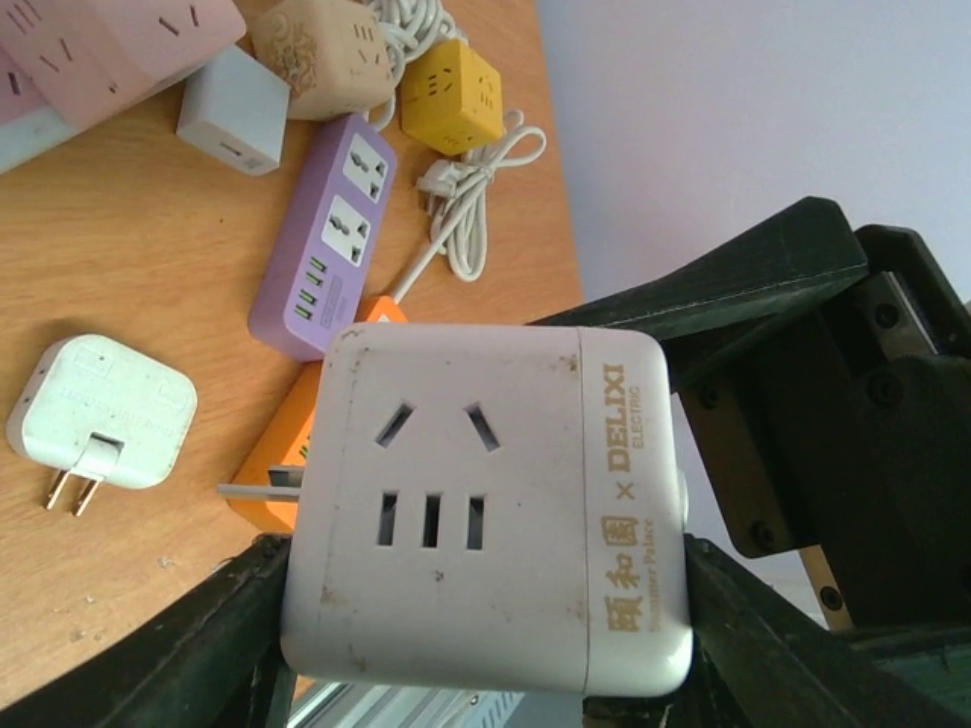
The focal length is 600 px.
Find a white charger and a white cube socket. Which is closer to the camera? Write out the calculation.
White charger: at (490, 531), depth ≈ 8.3 cm
White cube socket: at (234, 105), depth ≈ 30.6 cm
Comparison: 8.3 < 30.6
Closer: white charger
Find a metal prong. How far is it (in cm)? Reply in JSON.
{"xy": [93, 484], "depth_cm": 25.6}
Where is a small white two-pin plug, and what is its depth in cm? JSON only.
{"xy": [102, 413], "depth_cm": 25.1}
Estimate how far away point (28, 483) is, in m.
0.240
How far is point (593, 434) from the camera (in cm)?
8.9
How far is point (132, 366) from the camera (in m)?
0.264
